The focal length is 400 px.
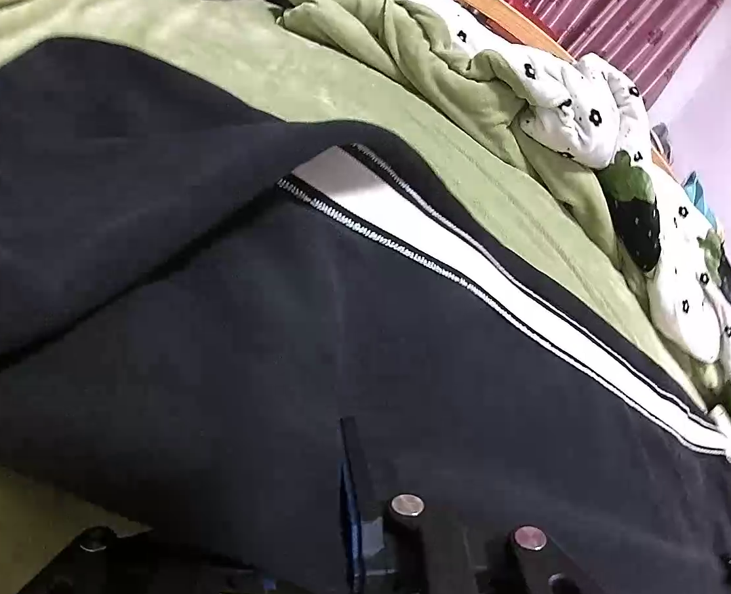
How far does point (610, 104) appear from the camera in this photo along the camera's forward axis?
53.0cm

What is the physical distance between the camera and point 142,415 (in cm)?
9.1

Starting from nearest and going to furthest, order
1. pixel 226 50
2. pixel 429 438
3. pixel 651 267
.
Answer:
1. pixel 429 438
2. pixel 226 50
3. pixel 651 267

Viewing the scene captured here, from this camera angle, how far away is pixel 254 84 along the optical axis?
0.290m

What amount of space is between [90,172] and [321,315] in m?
0.109

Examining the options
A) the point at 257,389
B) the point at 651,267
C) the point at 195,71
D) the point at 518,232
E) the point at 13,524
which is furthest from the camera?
the point at 651,267

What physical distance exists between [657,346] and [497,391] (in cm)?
53.8

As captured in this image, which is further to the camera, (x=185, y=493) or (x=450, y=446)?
(x=450, y=446)

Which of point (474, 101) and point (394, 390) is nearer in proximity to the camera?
point (394, 390)

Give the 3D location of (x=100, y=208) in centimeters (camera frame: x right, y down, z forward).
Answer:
(-9.0, -3.3, 11.6)

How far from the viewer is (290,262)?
0.166 meters

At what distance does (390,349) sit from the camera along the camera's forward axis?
0.170 meters

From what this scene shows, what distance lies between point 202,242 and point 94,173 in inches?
2.11

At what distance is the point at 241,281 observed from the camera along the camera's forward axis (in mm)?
145

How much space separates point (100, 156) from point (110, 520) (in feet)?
0.450

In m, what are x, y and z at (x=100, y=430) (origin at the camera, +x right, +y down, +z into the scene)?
(-0.066, 0.033, 0.082)

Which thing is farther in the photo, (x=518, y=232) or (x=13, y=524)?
(x=518, y=232)

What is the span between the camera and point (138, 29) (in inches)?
10.60

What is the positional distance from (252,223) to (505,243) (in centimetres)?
24.4

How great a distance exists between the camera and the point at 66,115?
139 millimetres

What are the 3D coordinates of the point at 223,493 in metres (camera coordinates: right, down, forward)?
(-0.035, 0.049, 0.088)

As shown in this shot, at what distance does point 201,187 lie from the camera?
14.1 cm
